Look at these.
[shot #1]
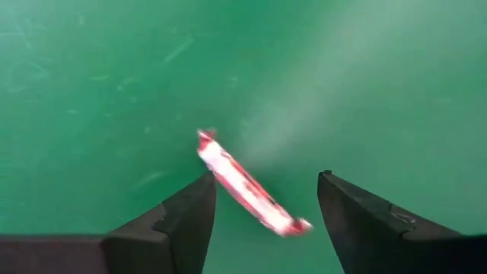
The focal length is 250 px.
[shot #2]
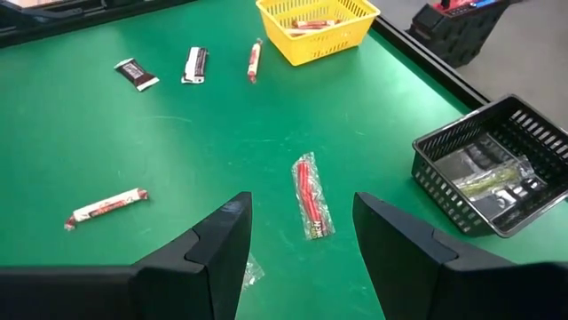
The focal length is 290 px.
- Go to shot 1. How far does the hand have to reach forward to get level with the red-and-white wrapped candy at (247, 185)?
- 19 millimetres
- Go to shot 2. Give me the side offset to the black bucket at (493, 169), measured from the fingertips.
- 226 millimetres right
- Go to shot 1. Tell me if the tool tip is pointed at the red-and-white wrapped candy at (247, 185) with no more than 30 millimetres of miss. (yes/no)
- yes
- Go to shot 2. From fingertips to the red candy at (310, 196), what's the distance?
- 200 millimetres
